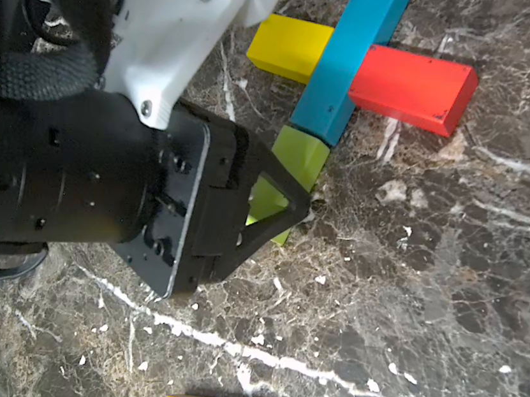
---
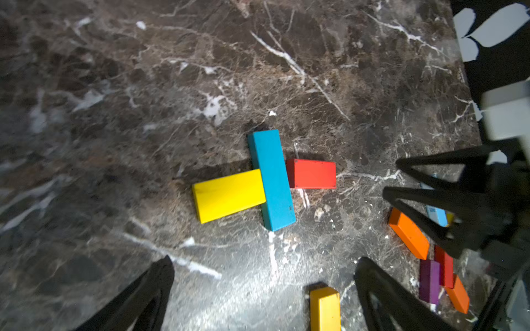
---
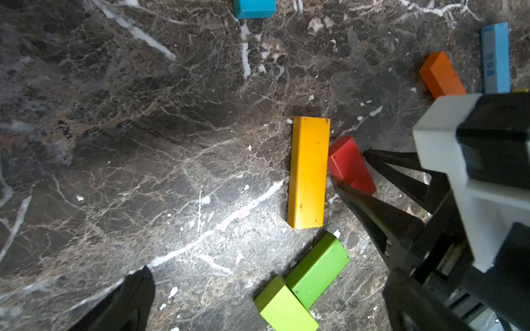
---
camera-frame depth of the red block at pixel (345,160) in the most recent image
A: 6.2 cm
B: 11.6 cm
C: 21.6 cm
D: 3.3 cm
C

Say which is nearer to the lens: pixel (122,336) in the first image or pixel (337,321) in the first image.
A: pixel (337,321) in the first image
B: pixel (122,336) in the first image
A

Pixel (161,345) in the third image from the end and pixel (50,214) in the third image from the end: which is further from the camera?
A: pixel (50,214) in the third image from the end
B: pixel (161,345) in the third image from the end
B

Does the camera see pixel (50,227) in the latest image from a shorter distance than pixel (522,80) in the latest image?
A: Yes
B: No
A

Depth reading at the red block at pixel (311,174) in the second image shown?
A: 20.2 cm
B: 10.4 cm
A

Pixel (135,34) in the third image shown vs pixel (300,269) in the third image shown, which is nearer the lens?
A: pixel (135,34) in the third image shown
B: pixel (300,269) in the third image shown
A

